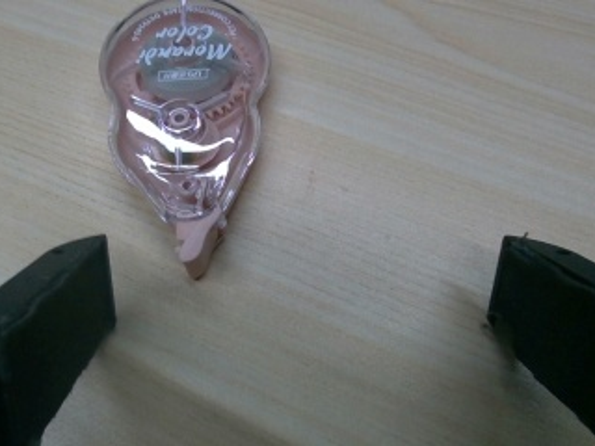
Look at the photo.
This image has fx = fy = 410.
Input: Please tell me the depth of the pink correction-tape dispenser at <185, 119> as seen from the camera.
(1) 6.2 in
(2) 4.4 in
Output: (2) 4.4 in
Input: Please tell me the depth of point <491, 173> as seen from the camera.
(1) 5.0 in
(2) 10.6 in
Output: (1) 5.0 in
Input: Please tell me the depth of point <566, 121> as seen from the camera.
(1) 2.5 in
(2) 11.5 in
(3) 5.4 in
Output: (3) 5.4 in
